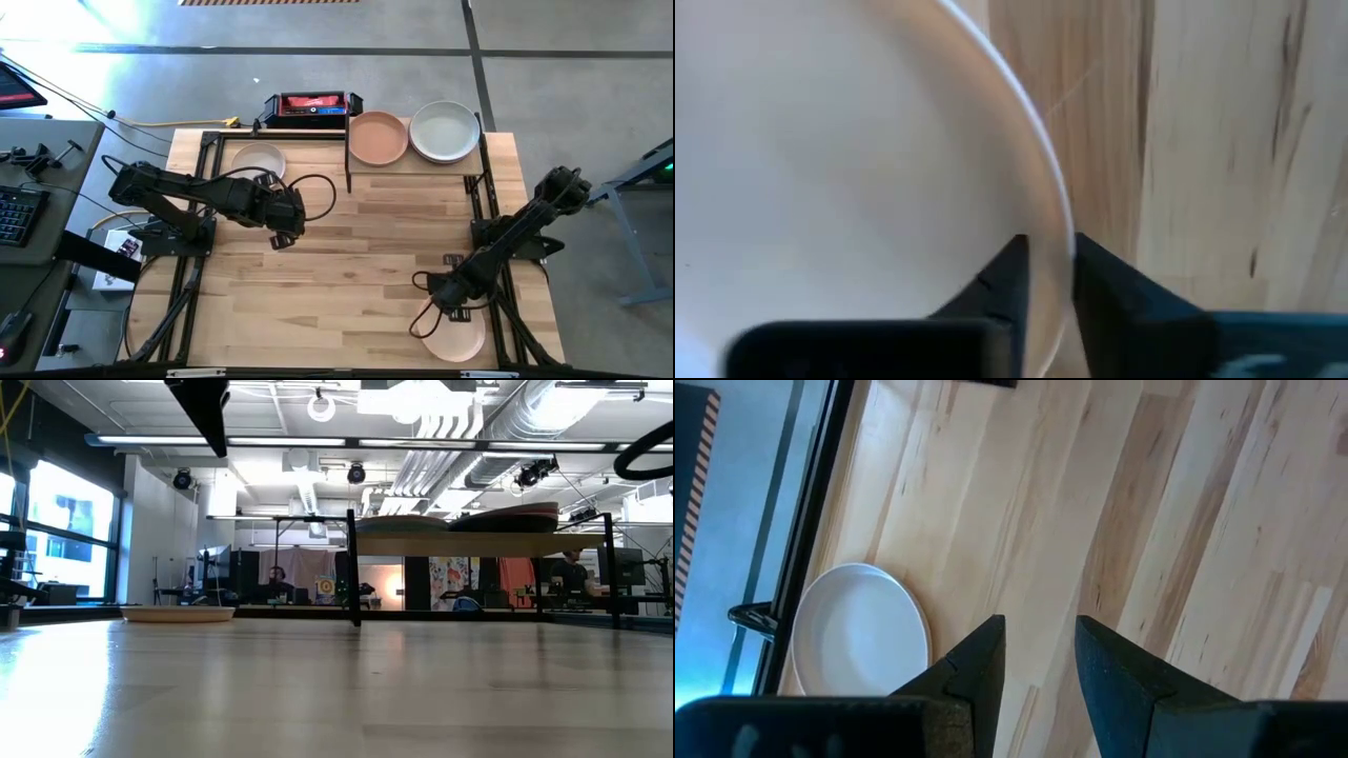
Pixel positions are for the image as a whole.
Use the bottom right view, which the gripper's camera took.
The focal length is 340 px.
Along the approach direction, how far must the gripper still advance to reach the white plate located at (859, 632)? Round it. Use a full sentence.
For the fingertips to be even with the white plate located at (859, 632), the arm must advance 10 in.

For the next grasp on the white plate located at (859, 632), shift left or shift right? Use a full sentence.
Relative to the end effector, the white plate located at (859, 632) falls on the left.

